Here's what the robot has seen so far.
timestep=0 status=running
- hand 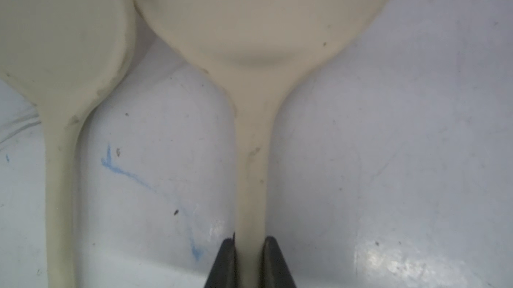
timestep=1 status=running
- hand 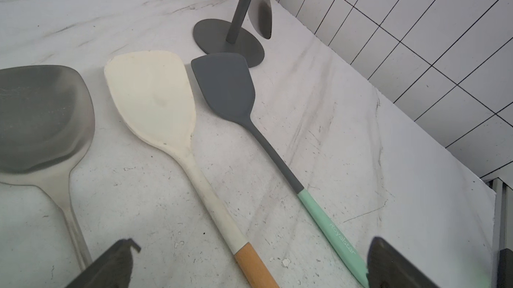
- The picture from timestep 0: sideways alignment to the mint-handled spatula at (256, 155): right: 0.006 m
